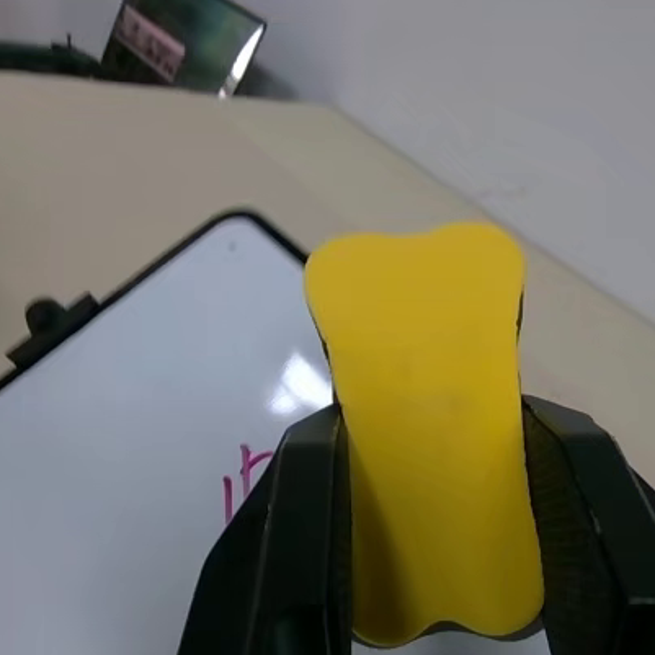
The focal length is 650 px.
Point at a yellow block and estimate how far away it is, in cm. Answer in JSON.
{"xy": [415, 312], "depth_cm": 9.9}
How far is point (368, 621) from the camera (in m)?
0.089
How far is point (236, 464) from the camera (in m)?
0.185
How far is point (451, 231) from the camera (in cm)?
10.3
